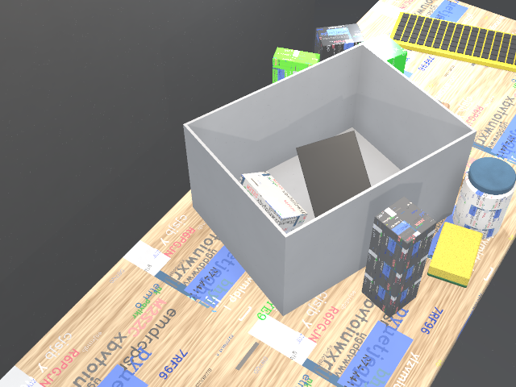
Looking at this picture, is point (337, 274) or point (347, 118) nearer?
point (337, 274)

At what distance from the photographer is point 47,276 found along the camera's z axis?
1.62m

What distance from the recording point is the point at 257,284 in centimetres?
128.3

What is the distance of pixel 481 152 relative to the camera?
1.50m

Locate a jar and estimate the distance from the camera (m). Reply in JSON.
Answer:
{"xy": [485, 196], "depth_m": 1.262}

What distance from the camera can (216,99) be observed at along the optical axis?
1913mm

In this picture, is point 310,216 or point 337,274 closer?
point 337,274

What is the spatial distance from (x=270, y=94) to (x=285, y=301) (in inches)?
14.90

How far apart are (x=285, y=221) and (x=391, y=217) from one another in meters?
0.22

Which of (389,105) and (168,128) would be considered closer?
(389,105)

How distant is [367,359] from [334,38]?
25.53 inches

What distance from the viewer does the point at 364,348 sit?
1.20 m

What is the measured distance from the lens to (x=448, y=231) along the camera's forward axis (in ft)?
4.35

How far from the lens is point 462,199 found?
4.309 feet

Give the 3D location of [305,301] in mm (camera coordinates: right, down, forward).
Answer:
(83, 187, 1259)

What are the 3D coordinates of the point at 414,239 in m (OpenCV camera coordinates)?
(0.235, 0.069, 1.091)

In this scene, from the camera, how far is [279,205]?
128.9 cm

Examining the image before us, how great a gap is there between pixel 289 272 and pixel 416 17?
91.3 centimetres
